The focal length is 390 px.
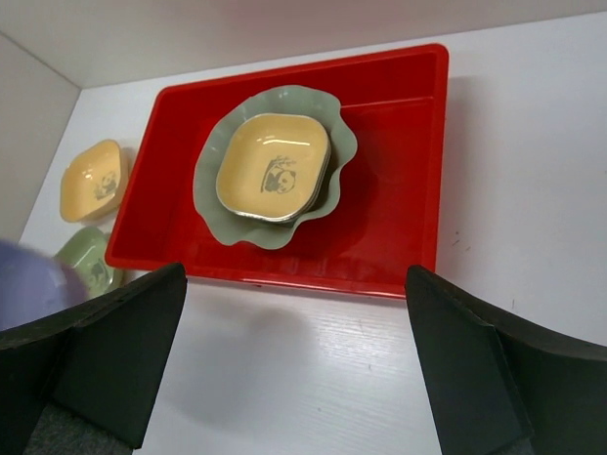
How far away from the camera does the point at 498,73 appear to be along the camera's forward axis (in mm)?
466

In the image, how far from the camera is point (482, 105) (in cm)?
46.1

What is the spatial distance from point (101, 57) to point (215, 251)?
18.64 inches

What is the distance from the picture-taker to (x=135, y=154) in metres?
0.699

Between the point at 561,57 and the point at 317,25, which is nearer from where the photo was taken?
the point at 561,57

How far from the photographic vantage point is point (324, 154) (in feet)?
1.517

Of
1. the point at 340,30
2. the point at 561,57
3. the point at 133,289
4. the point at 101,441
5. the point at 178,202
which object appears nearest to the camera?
the point at 101,441

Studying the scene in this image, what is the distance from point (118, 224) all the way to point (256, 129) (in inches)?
9.22

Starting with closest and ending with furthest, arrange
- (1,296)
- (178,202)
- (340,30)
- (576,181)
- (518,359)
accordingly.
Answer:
(518,359)
(1,296)
(576,181)
(340,30)
(178,202)

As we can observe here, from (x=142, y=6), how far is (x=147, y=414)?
63.7cm

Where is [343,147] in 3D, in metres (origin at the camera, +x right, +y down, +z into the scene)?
(0.048, -0.094, 0.454)

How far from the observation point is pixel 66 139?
2.654 feet

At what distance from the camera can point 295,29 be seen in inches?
22.15

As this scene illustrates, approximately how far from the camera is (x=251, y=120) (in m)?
0.522

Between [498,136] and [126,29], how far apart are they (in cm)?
60.0

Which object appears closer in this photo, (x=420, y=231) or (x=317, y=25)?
(x=420, y=231)

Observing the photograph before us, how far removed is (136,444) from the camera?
11.0 cm

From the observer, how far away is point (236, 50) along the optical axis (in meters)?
0.631

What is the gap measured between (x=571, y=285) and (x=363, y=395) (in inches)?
9.30

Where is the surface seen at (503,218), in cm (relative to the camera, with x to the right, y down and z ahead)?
(21.7, -1.0, 41.0)

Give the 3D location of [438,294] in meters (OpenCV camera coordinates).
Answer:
(0.039, 0.019, 0.111)

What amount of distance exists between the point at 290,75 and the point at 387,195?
204mm

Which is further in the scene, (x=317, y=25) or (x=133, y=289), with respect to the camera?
(x=317, y=25)
